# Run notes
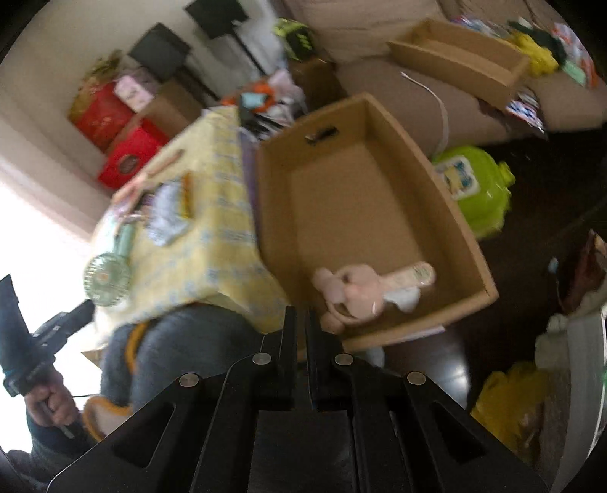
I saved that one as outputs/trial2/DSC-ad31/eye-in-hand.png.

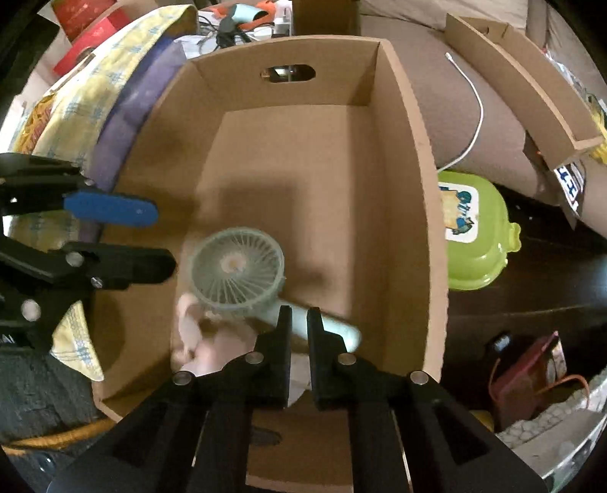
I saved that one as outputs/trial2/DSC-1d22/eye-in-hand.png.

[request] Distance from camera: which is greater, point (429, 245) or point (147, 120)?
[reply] point (147, 120)
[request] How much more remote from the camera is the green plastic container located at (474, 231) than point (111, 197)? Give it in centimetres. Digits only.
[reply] 21
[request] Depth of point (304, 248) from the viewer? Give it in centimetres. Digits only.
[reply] 23
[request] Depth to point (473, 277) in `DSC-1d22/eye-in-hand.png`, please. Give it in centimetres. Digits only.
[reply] 31
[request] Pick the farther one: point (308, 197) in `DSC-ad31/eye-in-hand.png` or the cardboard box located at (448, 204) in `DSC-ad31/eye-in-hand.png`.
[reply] point (308, 197) in `DSC-ad31/eye-in-hand.png`
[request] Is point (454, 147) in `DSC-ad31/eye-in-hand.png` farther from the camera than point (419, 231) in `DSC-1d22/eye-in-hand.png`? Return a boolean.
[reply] true
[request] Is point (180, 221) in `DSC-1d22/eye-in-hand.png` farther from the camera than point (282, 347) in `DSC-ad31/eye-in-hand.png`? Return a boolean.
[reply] true
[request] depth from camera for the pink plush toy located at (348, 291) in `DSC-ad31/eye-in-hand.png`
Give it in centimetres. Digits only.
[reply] 31
